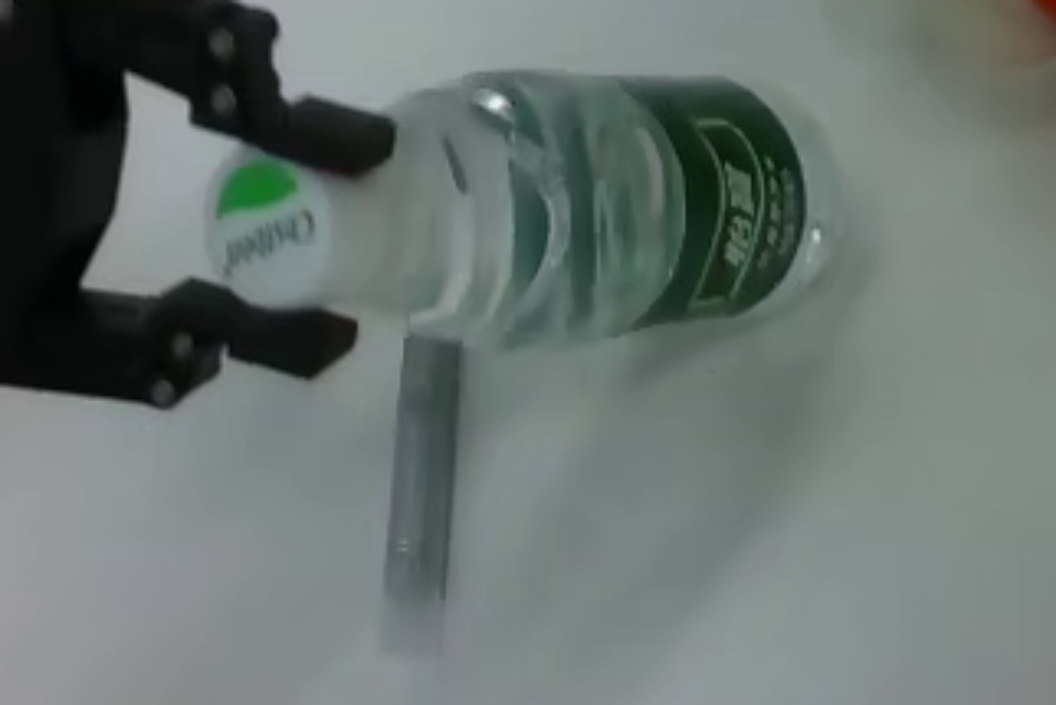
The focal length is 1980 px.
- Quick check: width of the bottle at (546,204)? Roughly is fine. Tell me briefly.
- Probably around 54 millimetres.
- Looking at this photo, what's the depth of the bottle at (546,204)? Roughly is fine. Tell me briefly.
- Around 384 millimetres.
